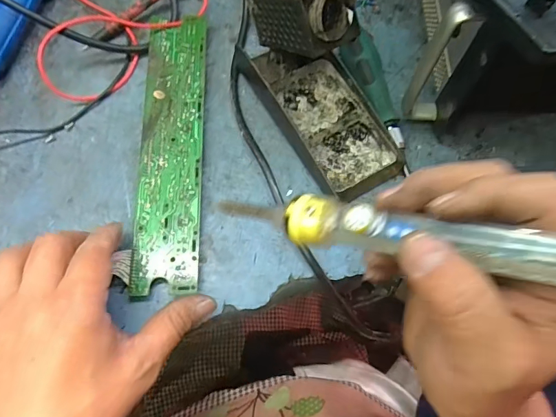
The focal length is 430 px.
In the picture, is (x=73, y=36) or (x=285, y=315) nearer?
(x=73, y=36)

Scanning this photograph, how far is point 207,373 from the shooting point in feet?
1.77

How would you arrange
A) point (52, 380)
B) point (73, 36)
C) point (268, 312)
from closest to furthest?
1. point (52, 380)
2. point (73, 36)
3. point (268, 312)

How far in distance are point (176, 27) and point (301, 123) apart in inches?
5.85

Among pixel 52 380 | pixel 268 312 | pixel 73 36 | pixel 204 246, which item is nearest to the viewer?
pixel 52 380

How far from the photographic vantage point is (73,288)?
0.25 meters

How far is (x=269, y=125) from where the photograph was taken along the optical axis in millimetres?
378

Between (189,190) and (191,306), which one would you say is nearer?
(191,306)

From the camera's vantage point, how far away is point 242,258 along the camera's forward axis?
1.097ft

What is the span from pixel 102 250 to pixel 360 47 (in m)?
0.26

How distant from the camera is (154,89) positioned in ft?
1.22

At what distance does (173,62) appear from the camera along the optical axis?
1.252 feet

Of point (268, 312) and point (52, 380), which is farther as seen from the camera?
point (268, 312)

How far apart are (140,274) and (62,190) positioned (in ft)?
0.33

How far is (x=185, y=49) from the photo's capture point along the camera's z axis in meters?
0.39

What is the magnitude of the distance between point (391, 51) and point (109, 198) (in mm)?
288

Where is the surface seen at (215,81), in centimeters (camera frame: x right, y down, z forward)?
(-5.7, -11.6, 39.4)

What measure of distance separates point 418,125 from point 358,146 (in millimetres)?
59

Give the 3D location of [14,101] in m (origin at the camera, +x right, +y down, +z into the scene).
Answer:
(-0.231, -0.094, 0.383)

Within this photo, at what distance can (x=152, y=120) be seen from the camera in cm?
36.4

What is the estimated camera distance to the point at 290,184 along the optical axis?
0.35 meters

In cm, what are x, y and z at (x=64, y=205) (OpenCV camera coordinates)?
(-17.0, -0.3, 34.8)

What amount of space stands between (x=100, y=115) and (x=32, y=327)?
0.20 m
